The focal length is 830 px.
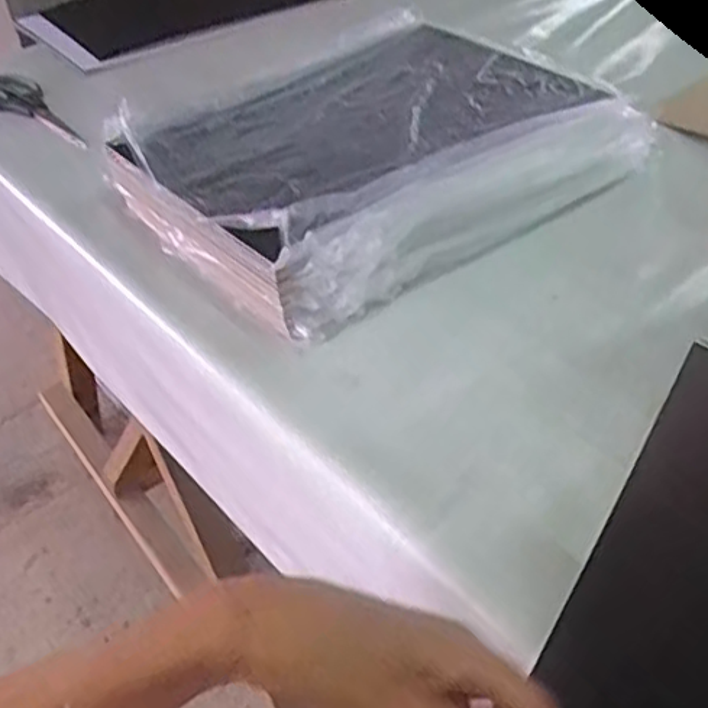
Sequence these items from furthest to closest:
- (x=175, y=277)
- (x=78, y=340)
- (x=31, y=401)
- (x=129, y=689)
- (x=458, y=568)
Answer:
(x=31, y=401), (x=78, y=340), (x=175, y=277), (x=458, y=568), (x=129, y=689)

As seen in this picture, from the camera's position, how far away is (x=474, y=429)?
0.521 meters

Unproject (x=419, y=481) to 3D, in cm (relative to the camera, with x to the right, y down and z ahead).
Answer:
(3.9, 7.6, 49.3)

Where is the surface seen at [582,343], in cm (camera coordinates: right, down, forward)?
(15.6, -0.7, 56.5)

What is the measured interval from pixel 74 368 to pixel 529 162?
869 millimetres

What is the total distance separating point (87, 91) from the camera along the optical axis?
34.16 inches

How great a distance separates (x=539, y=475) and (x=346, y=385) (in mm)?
139

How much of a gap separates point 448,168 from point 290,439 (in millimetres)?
230

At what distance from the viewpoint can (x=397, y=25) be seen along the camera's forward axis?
0.794 metres

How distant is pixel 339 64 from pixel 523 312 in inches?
11.91

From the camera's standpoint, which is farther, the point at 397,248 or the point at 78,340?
the point at 78,340

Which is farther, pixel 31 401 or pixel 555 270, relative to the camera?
pixel 31 401

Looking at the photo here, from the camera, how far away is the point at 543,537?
0.471 m

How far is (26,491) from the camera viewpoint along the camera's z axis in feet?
4.700

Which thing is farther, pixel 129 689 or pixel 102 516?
pixel 102 516

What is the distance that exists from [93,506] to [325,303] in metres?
0.950

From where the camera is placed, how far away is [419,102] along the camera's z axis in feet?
2.292

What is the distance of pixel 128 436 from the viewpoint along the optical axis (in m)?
1.160

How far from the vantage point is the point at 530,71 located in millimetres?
718

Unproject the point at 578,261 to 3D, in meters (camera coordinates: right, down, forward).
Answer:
(0.172, -0.071, 0.632)

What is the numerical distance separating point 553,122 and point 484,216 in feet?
0.308

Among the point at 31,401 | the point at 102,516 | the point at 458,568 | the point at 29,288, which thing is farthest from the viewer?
the point at 31,401

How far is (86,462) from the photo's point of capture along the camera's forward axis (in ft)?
4.742
